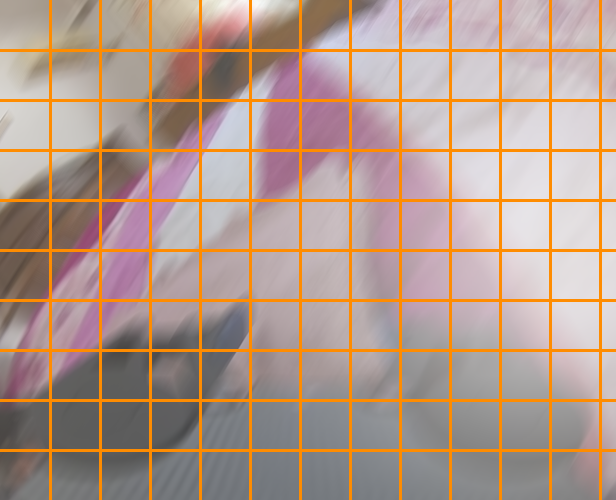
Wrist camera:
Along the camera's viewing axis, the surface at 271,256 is 21.3 centimetres out.
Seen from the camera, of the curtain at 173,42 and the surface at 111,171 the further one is the curtain at 173,42.
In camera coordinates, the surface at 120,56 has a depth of 196.6 centimetres.
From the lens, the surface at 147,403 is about 4.7 centimetres away.
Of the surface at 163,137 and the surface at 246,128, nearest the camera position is the surface at 246,128.
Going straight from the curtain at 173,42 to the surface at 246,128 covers 210.4 centimetres.
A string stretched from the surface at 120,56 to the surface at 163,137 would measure 110.0 centimetres.
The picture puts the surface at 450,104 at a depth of 22.6 centimetres.
